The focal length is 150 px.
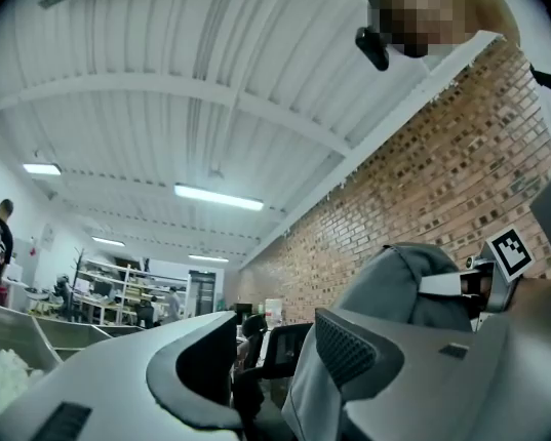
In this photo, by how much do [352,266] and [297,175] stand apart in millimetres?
1503

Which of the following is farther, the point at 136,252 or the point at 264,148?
the point at 136,252

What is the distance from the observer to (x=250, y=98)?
1.25 m

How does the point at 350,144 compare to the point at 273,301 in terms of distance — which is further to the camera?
the point at 273,301

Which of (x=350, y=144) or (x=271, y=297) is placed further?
(x=271, y=297)

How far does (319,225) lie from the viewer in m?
1.92

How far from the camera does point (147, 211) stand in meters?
2.99

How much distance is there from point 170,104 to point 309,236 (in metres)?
2.29

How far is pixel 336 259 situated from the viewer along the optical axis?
4.991 feet

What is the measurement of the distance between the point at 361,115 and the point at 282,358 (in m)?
2.10

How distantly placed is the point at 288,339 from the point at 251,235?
12.326ft

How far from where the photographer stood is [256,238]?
13.867 feet

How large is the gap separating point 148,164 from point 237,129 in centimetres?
151.8

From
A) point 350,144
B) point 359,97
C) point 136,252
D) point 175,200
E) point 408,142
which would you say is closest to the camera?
point 408,142

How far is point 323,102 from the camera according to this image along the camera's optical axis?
132.6 cm

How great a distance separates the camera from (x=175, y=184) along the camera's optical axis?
67.36 inches

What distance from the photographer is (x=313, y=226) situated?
204.3cm

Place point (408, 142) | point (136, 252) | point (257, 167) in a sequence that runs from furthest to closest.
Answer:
point (136, 252)
point (257, 167)
point (408, 142)

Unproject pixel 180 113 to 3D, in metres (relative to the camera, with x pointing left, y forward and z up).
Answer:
(1.027, 1.365, 1.182)

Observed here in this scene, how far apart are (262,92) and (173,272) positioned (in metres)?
5.30

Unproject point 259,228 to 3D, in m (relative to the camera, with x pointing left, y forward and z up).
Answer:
(0.402, 3.756, -0.185)

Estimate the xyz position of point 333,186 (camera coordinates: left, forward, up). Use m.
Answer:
(-0.707, 1.806, 0.425)

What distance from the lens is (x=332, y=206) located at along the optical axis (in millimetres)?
1754
